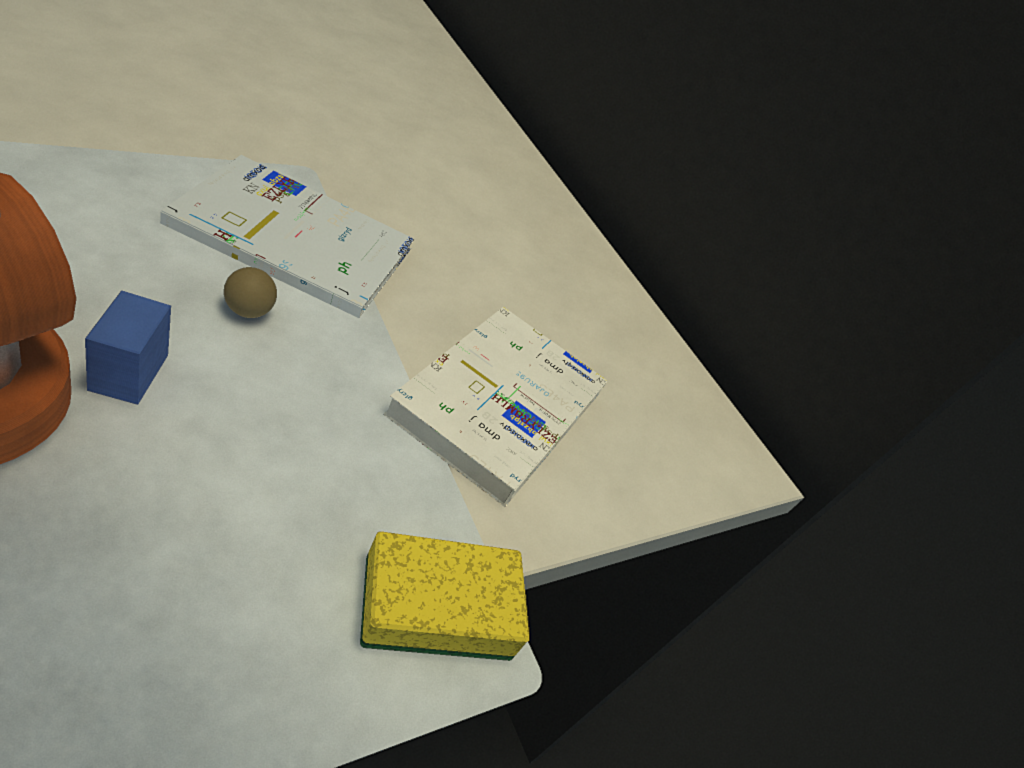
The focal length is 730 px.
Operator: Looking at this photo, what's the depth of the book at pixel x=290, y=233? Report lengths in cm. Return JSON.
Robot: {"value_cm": 65}
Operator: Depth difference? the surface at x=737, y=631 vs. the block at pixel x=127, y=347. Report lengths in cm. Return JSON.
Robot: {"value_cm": 110}
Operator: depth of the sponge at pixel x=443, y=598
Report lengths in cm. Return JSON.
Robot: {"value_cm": 44}
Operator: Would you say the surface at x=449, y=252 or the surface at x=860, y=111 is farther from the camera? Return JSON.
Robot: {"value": "surface at x=449, y=252"}
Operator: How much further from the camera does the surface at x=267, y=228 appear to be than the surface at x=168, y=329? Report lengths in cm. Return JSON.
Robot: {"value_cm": 14}
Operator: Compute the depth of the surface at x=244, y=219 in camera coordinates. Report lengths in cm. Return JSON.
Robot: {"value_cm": 64}
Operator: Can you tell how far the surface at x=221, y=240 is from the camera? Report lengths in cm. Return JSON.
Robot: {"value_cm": 61}
